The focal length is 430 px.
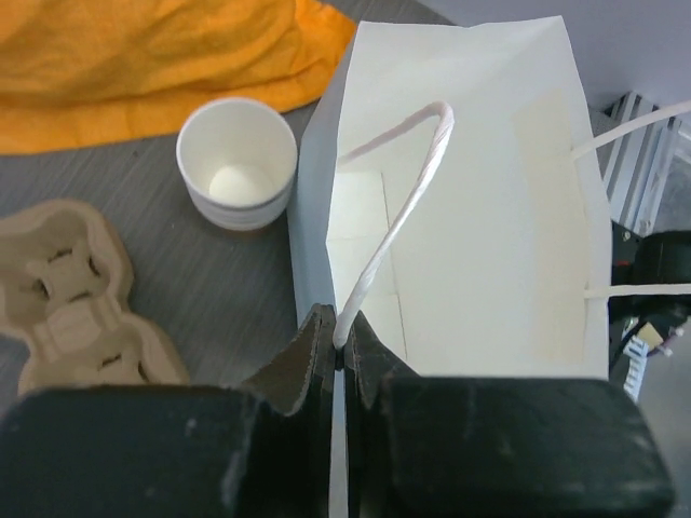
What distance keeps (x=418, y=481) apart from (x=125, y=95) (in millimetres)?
493

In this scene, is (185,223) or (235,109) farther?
(185,223)

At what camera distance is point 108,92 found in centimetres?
41.0

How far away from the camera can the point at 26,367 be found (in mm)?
318

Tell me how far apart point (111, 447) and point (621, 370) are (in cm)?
60.0

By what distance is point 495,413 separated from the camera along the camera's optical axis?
3.3cm

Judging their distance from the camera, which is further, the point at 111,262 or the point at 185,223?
the point at 185,223

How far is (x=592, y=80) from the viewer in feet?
2.006

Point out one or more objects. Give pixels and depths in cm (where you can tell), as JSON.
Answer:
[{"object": "white paper bag", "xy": [486, 216]}, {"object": "moulded pulp cup carrier", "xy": [65, 313], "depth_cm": 33.1}, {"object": "paper cup", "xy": [235, 162], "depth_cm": 36.9}]

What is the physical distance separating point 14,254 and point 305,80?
339 millimetres

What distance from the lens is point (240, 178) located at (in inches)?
14.78

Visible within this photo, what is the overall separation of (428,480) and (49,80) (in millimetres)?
467

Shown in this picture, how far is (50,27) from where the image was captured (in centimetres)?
33.7

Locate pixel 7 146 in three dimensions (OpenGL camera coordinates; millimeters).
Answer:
(-334, 113, -413)

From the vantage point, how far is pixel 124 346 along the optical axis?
1.204 ft

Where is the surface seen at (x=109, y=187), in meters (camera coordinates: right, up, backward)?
(-0.243, 0.076, -0.431)

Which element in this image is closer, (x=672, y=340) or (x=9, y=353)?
(x=9, y=353)

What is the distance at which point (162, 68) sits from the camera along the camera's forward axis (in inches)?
16.25
